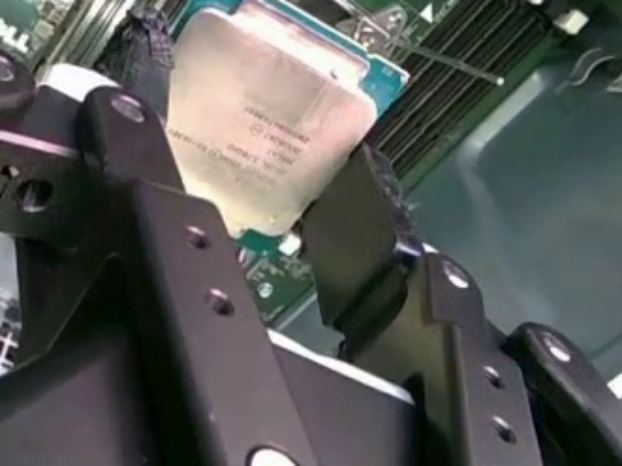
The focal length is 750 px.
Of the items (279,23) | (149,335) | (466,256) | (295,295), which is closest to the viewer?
(149,335)

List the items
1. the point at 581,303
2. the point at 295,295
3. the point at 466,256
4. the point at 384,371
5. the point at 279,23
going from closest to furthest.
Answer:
the point at 384,371 → the point at 279,23 → the point at 581,303 → the point at 466,256 → the point at 295,295

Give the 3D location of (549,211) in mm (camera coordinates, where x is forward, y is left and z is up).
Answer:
(284, -85, 8)

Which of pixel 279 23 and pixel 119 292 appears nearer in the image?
pixel 119 292

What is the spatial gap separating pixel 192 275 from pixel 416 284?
0.054 metres

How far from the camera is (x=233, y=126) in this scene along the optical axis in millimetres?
149

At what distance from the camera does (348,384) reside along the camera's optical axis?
3.79 inches

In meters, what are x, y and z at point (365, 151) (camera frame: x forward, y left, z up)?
(0.156, -0.011, 0.017)

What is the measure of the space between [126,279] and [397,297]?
0.191 ft

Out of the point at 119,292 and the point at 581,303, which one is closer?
the point at 119,292

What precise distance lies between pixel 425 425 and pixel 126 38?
3.66 inches

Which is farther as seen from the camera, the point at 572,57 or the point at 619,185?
the point at 572,57

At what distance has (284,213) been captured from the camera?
16.4cm

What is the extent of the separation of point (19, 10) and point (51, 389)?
256 mm

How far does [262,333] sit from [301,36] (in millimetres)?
79

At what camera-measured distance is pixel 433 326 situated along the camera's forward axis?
4.43 inches

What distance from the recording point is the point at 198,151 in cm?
15.2

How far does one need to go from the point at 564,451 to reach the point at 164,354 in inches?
2.67

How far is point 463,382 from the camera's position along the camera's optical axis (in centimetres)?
9.9

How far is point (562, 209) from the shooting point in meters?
0.280

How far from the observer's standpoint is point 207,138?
15.0 cm

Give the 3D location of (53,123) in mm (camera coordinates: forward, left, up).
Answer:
(106, 38, 16)

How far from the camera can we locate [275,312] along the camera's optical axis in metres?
0.395
